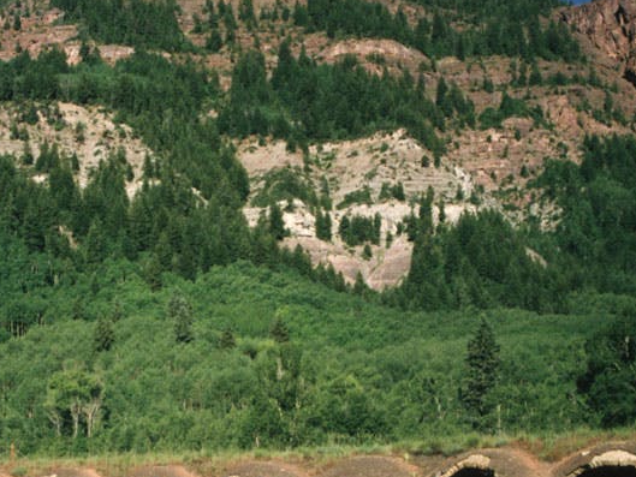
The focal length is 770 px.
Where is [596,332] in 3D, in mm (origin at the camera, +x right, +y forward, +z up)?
(21947, 64692, -7557)

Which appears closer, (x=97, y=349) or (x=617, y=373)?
(x=617, y=373)

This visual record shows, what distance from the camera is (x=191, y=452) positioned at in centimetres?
2985

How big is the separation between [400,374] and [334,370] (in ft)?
23.3

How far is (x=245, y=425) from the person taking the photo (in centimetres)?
5666

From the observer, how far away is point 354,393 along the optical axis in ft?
195

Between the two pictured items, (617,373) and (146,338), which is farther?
(146,338)

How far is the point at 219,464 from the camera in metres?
28.3

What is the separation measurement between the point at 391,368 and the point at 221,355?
51.4 feet

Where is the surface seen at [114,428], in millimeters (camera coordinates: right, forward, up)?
(-16536, 60774, -15544)

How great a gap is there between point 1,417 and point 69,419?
5.88 meters

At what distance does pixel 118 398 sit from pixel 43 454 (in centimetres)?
1195

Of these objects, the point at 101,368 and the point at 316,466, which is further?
the point at 101,368

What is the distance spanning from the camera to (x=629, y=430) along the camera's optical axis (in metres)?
24.7

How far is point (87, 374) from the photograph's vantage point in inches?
2563

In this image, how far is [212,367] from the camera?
68.8 meters

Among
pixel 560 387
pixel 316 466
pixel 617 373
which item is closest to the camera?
pixel 316 466

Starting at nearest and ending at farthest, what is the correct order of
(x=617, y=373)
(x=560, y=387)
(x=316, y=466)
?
(x=316, y=466) < (x=617, y=373) < (x=560, y=387)

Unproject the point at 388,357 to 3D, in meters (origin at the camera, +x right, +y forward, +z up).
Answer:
(6.42, 73.09, -11.19)

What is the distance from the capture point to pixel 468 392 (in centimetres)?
6505

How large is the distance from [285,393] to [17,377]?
2743cm

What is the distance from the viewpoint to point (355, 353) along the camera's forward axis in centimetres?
7502

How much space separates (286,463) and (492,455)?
7.16 m
